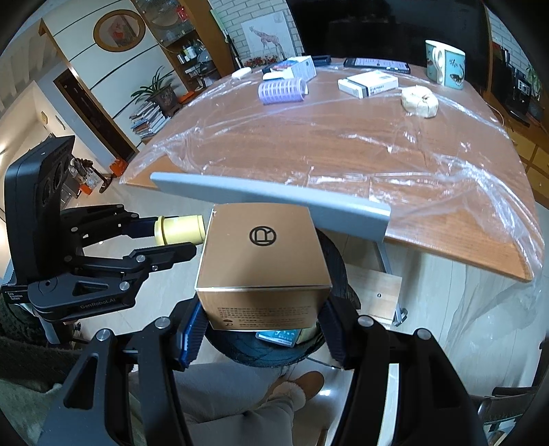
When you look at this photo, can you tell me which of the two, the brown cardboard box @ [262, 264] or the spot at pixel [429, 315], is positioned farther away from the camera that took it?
the spot at pixel [429, 315]
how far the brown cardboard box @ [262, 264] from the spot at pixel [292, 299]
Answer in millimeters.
around 20 millimeters
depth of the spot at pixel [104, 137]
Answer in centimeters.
around 229.2 centimeters
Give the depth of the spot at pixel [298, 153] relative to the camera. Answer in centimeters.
around 21.2 centimeters
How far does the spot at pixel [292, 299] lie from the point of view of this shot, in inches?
around 3.3 inches
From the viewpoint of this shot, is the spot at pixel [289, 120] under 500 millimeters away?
yes
